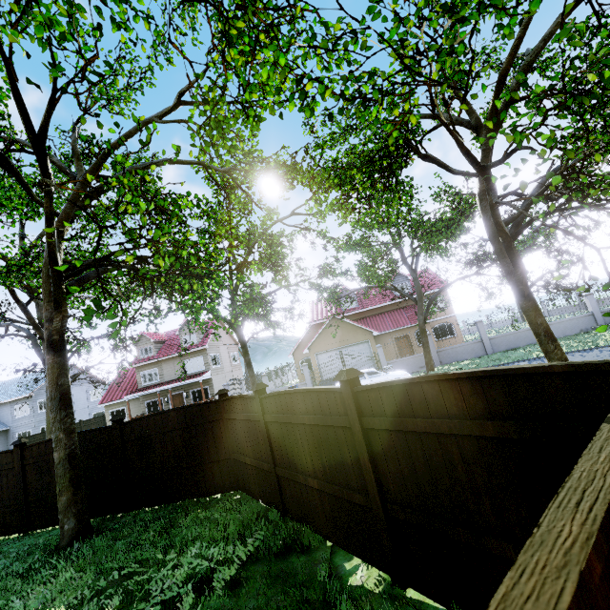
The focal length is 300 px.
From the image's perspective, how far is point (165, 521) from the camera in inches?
277

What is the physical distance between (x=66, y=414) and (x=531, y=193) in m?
14.9

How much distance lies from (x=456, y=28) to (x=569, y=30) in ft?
7.39

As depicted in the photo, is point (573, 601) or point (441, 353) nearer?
point (573, 601)

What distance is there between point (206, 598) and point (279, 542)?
4.46 ft

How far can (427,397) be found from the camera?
312 cm

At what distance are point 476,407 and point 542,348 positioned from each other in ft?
27.4

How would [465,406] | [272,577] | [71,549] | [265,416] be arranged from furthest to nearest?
1. [71,549]
2. [265,416]
3. [272,577]
4. [465,406]

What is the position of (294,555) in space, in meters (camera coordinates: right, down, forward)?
(-0.16, 4.12, 5.03)

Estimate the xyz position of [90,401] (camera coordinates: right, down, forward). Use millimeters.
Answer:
(-29289, 13183, 41562)

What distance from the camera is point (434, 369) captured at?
789 inches

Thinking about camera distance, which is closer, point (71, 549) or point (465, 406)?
point (465, 406)

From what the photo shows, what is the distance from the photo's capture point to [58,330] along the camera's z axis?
8.09 meters

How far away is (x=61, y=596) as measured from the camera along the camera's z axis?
16.1 feet

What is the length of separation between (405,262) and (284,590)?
20.3 metres

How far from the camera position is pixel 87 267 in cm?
825

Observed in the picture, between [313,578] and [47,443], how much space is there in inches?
358

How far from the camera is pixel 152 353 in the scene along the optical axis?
31.3m

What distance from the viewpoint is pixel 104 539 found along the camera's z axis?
6.65m

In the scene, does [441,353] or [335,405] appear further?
[441,353]

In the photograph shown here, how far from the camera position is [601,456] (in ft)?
2.86

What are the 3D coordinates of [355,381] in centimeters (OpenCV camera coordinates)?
(66, 101, 400)

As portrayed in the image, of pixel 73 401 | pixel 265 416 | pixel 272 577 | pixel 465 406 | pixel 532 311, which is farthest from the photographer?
pixel 73 401
